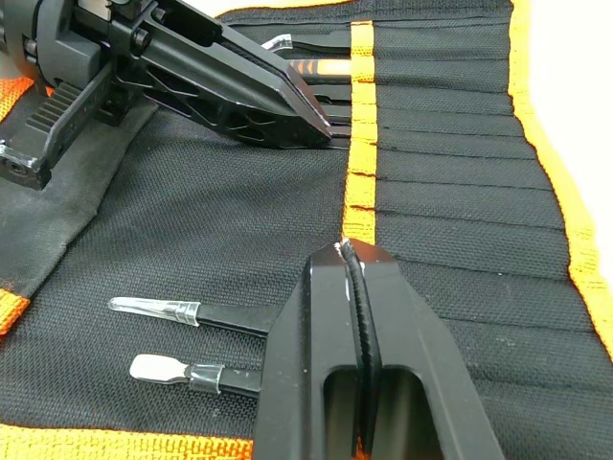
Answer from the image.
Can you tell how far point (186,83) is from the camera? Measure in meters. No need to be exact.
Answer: approximately 0.13 meters
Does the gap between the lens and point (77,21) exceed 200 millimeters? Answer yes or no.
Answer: no
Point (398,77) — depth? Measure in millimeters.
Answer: approximately 172 millimeters
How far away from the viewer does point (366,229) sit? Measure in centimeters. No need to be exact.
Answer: approximately 12 centimeters
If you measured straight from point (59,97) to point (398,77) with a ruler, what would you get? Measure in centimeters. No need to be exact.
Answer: approximately 14 centimeters
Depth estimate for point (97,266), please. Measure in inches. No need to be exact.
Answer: approximately 5 inches
